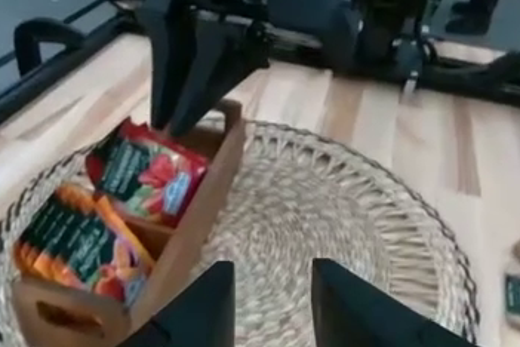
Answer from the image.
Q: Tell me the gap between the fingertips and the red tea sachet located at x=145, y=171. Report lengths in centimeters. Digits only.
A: 25.1
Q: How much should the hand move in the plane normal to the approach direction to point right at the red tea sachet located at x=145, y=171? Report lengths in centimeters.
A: left 7.4; down 4.3
